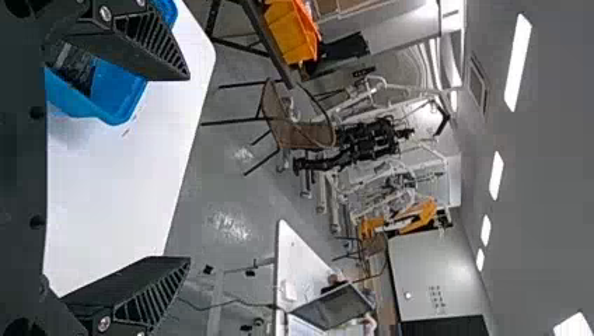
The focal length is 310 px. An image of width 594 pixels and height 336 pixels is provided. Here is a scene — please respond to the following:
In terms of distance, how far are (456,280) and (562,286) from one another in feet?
12.90

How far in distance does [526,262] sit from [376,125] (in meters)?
3.66

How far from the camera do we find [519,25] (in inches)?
125.60

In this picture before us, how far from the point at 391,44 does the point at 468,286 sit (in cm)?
606.2

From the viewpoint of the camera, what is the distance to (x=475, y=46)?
4.62 metres

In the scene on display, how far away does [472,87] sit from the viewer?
5077 millimetres

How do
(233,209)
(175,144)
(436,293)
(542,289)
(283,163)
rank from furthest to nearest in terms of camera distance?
(436,293), (542,289), (283,163), (233,209), (175,144)

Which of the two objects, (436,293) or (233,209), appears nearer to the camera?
(233,209)

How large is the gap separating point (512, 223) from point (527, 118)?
2.06m

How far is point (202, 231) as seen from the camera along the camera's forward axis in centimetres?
183.7

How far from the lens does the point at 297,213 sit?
10.893ft

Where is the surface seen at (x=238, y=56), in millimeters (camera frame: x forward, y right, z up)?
(2855, -586, 1038)

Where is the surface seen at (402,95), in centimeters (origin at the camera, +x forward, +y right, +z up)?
(485.2, 162.3, 113.6)

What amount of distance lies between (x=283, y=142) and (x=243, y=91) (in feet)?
2.88

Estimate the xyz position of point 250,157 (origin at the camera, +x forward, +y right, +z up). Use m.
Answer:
(2.618, -0.439, 0.080)

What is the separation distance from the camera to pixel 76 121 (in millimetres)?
415

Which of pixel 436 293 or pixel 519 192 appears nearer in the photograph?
pixel 519 192

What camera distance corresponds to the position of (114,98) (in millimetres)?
417

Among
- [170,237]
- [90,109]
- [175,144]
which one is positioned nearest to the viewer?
[90,109]

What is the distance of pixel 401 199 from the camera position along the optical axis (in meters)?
5.05

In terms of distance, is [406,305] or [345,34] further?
[406,305]

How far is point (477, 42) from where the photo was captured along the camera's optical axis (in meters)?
4.50

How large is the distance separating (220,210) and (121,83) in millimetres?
1700
